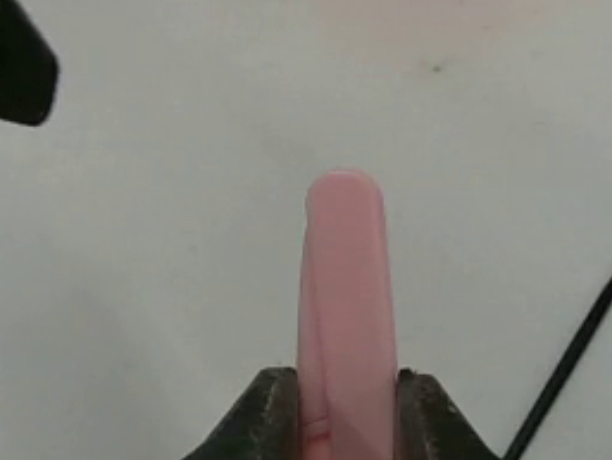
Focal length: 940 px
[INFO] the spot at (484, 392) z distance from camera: 35.2 centimetres
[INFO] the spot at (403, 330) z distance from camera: 37.2 centimetres
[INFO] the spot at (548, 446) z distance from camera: 33.5 centimetres
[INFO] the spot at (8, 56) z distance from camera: 16.7 centimetres
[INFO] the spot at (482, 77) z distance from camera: 43.8 centimetres
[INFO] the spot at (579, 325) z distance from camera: 36.0 centimetres
